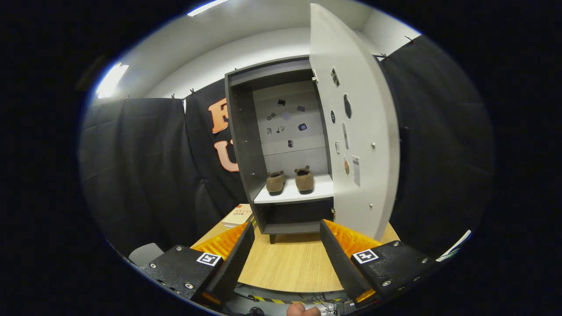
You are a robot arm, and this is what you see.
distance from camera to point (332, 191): 53 centimeters
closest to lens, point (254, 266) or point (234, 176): point (254, 266)
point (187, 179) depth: 104 centimeters
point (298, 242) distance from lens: 60 centimeters
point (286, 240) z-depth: 63 centimeters
